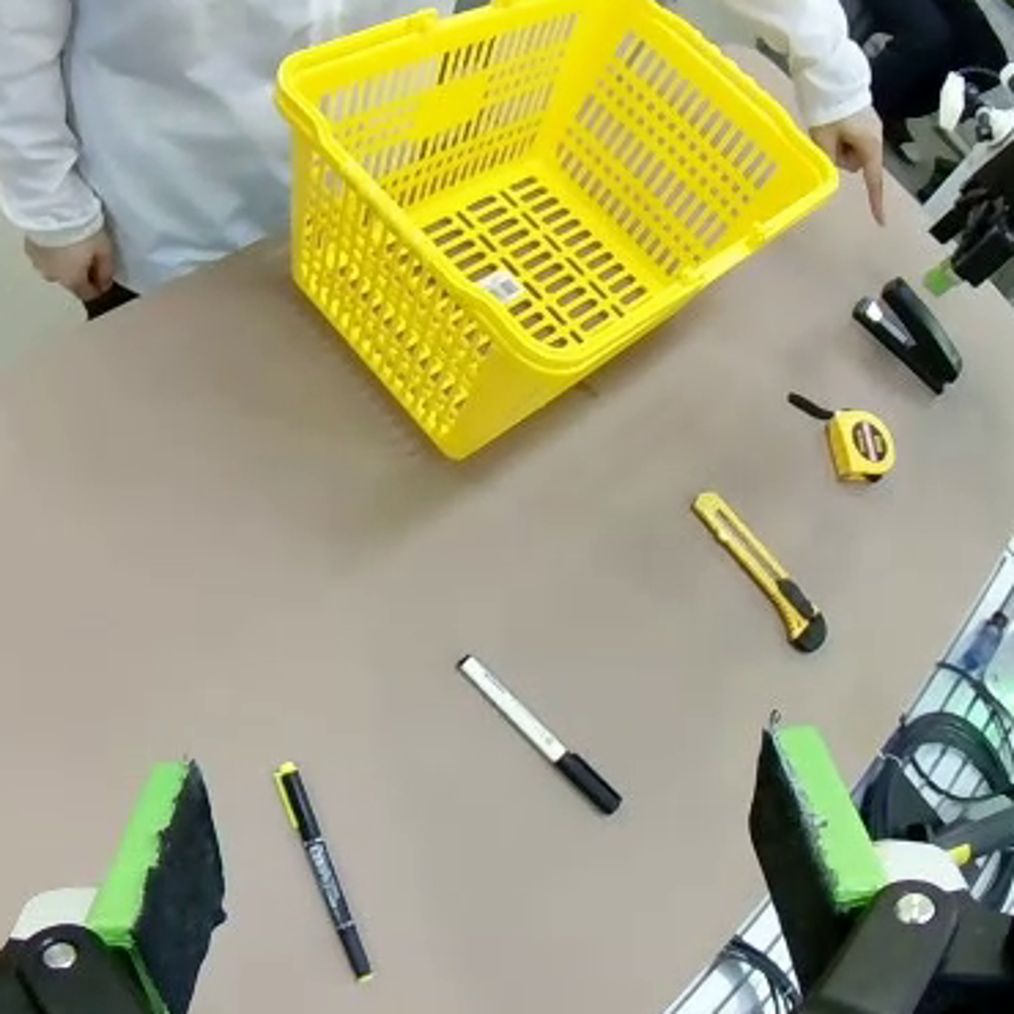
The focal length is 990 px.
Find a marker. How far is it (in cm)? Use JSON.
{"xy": [574, 768], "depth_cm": 59.7}
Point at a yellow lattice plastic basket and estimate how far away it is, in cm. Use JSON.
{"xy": [527, 171], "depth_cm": 83.1}
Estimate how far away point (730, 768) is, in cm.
63.3
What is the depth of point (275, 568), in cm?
61.5
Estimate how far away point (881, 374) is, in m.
0.861
